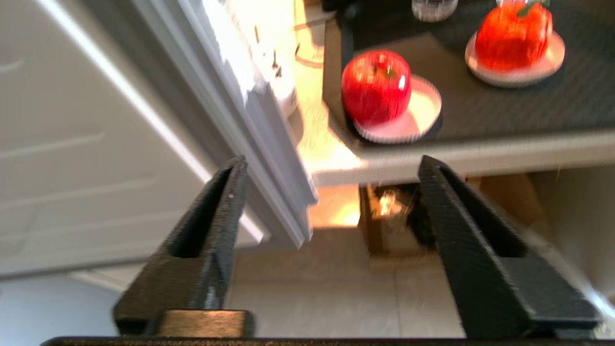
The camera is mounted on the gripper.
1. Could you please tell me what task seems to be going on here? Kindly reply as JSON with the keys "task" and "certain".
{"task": "possibly reaching toward the red fruit-like items on small plates, as the open gripper is facing them", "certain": false}
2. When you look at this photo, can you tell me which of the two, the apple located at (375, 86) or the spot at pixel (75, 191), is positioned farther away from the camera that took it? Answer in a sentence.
The apple located at (375, 86) is the more distant one.
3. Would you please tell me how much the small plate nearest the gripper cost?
I'm afraid the plate's price can't be told from the photo.
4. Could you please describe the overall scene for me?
An open, dark two-fingered gripper points toward a raised surface with a dark covering, where two red, fruit-like objects sit on small pale plates. Below the surface is a brown, open box-like object on a pale floor. A large light grey panel fills much of the left side.
